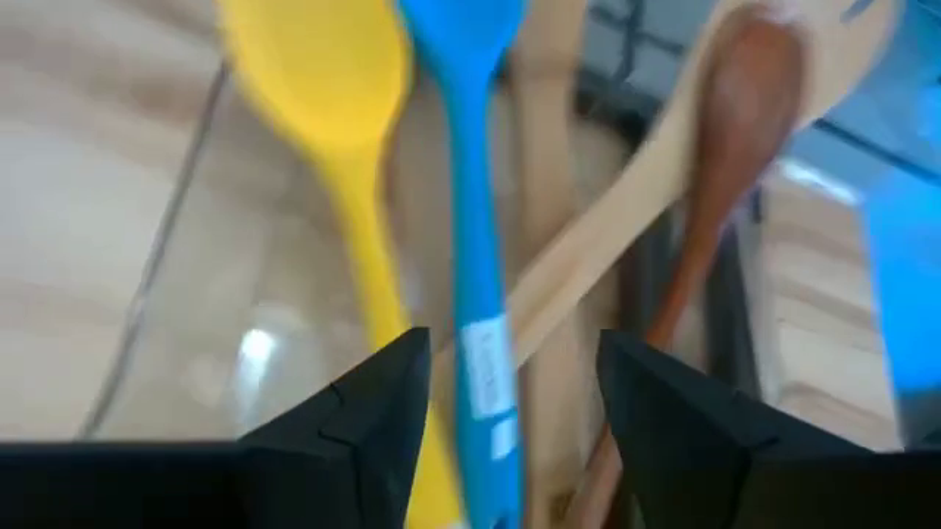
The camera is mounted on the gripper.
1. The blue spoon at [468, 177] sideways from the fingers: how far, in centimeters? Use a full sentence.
The off-center distance of the blue spoon at [468, 177] from the gripper centerline is 1.1 centimeters left.
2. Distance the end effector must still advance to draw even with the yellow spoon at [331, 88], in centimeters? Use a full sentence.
The axial distance from the jaws to the yellow spoon at [331, 88] is 3.4 centimeters.
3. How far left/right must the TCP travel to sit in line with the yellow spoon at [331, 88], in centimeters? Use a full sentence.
The arm's lateral step to align the jaws with the yellow spoon at [331, 88] is 4.6 centimeters left.
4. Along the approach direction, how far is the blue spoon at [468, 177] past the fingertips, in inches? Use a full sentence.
Along where the gripper points, the separation between its tips and the blue spoon at [468, 177] is 1.6 inches.
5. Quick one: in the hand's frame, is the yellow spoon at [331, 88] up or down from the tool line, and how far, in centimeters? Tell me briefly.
Move the gripper 5.5 centimeters up.
